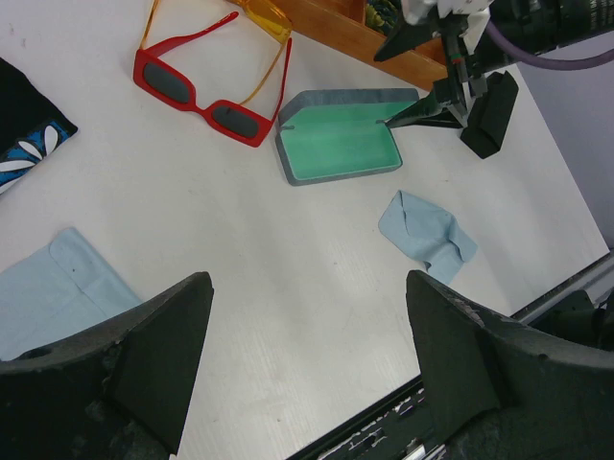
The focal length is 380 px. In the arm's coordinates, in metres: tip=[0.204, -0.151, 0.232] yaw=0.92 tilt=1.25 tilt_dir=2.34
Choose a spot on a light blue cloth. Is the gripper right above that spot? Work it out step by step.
Light blue cloth: pixel (420, 229)
Spot straight below the gripper: (210, 325)
Gap right in the picture ≈ 0.255 m
Gap up in the picture ≈ 0.127 m
Picture right, in the arm's axes = (cos(yaw), sin(yaw)) = (cos(0.92), sin(0.92)) = (0.606, 0.796)
Picture up, in the arm's axes = (-sin(yaw), cos(yaw)) = (-0.796, 0.606)
Move = gap right × picture right + gap up × picture up = 0.255 × (0.606, 0.796) + 0.127 × (-0.796, 0.606) = (0.053, 0.280) m
Goal = tip + move = (0.204, -0.151) + (0.053, 0.280) = (0.257, 0.129) m
Length of the move = √(0.053² + 0.280²) = 0.285 m
Lined up (within 0.02 m)? 0.285 ≥ 0.02, so no
